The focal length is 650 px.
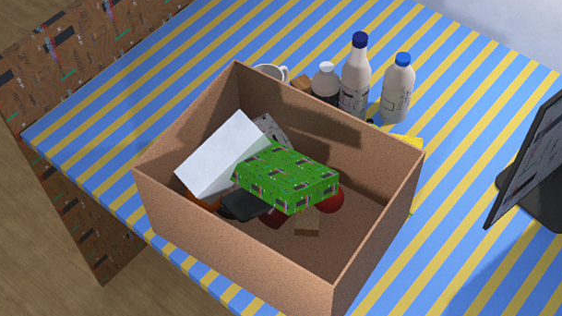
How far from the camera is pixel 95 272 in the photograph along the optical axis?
196.9cm

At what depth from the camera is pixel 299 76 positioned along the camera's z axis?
145.5 centimetres

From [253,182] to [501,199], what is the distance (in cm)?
40.3

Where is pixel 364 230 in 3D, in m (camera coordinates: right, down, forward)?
(0.163, 0.140, 1.266)

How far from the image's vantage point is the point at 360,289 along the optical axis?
3.897 feet

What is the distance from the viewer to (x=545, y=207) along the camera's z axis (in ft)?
4.204

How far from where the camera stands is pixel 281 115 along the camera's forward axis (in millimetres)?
1276

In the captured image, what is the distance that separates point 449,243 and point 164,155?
56.2 cm

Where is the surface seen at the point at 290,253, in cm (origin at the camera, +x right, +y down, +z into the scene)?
(1.8, 18.2, 124.0)

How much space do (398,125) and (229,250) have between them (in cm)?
51.7

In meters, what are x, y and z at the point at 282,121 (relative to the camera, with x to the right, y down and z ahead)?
(0.004, -0.072, 1.291)

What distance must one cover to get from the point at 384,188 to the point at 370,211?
0.067m

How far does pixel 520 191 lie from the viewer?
44.43 inches

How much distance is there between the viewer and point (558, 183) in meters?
1.313

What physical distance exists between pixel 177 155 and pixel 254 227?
0.681 feet

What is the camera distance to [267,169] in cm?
105.8

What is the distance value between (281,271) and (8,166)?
1634 millimetres

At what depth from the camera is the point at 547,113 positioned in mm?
900
